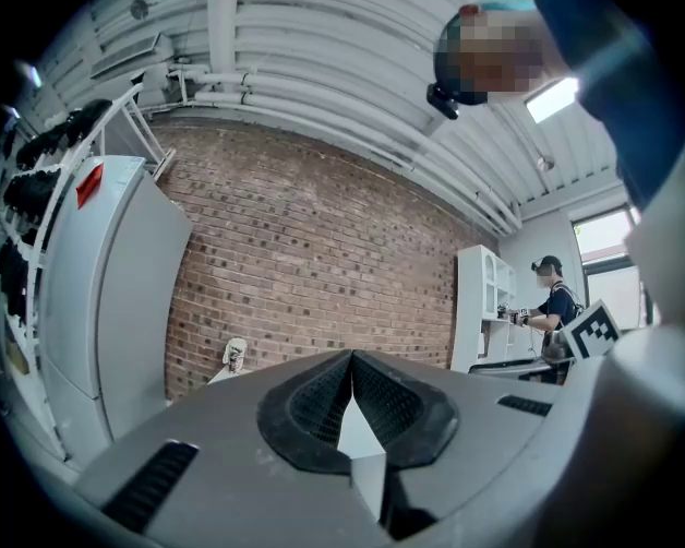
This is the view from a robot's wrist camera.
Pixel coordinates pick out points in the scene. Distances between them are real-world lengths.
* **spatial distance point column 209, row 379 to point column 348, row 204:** 146 cm
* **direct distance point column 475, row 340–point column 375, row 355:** 153 cm
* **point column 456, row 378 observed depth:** 6 cm
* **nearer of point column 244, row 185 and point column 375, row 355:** point column 375, row 355
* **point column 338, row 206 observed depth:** 113 cm
